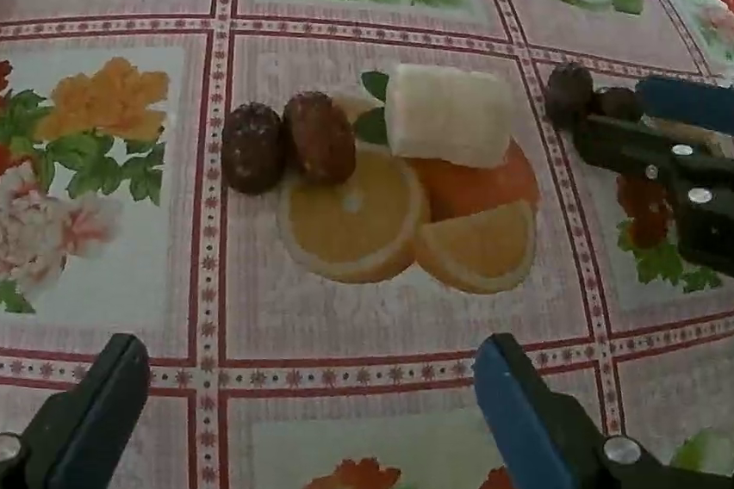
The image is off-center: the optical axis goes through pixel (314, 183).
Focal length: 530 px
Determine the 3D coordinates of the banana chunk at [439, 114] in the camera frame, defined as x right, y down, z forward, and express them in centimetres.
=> (3.7, -2.5, 14.7)
